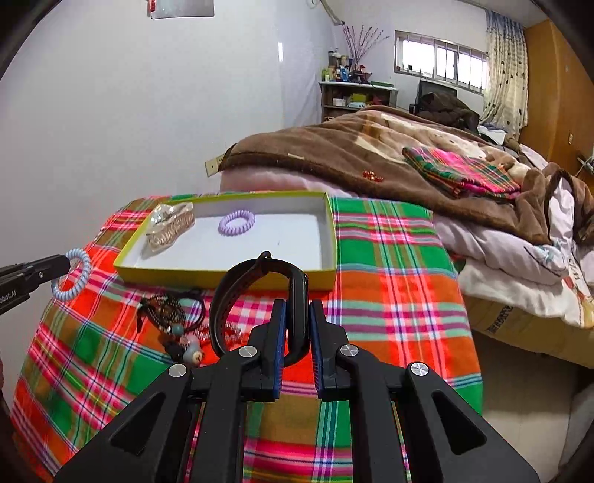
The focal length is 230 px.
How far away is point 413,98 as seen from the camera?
5.839 feet

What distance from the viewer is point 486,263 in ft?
1.201

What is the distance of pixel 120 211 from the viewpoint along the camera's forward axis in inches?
15.54

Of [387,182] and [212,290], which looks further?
[387,182]

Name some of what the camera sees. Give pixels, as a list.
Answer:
- black watch band [244, 282]
- folded plaid cloth [460, 171]
- purple spiral hair tie [236, 222]
- box [330, 230]

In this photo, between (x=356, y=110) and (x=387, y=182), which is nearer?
(x=387, y=182)

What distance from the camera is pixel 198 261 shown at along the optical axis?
27.2 centimetres

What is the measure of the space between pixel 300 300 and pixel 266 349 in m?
0.038

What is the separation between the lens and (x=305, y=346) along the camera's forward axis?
102 mm

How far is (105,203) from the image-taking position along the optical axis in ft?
2.299

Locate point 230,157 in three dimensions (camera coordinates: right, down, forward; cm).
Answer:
(-16.7, -23.8, 54.1)

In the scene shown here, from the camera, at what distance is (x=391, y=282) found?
234mm

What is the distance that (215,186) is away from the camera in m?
1.260

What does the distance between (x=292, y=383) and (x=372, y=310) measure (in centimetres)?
10.3

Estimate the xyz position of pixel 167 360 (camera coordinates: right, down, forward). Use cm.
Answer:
(-12.2, 10.6, 17.5)

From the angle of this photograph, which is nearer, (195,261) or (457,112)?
(195,261)

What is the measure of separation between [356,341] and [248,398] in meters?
0.146

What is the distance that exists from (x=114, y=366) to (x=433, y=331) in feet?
1.076
